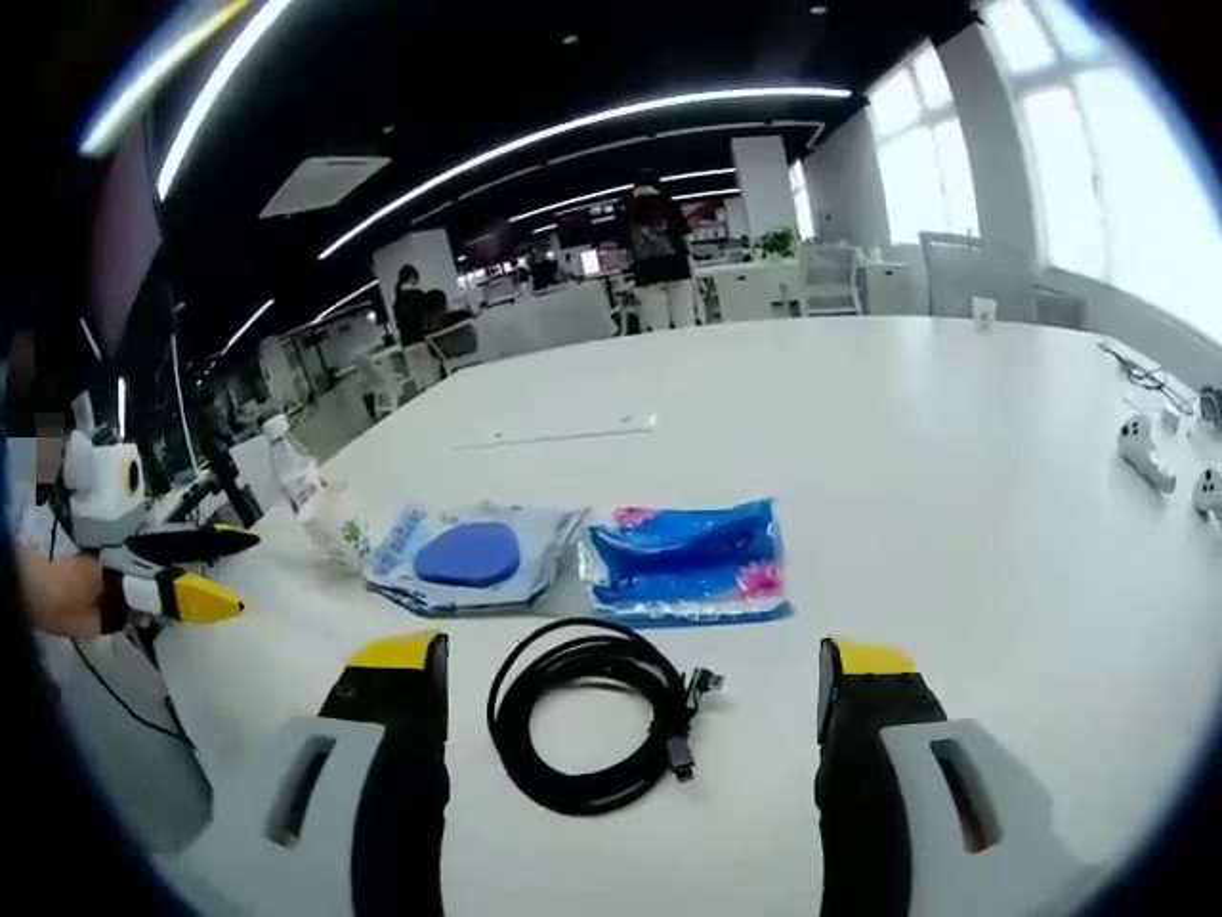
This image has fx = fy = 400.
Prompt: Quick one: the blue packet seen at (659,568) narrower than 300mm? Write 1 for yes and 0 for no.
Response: 1

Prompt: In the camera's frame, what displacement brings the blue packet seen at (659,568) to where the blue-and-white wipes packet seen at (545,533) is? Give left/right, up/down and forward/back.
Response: 90mm to the left; 12mm up; 61mm forward.

